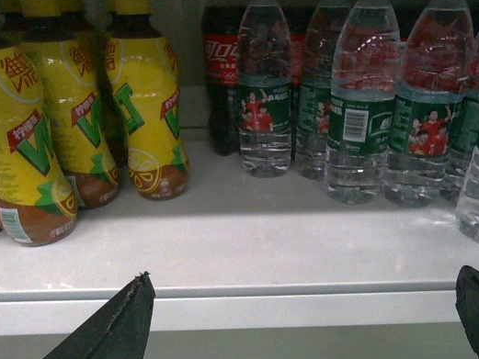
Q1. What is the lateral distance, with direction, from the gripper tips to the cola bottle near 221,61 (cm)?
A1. left 6.8 cm

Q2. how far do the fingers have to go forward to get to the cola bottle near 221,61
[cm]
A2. 40.7 cm

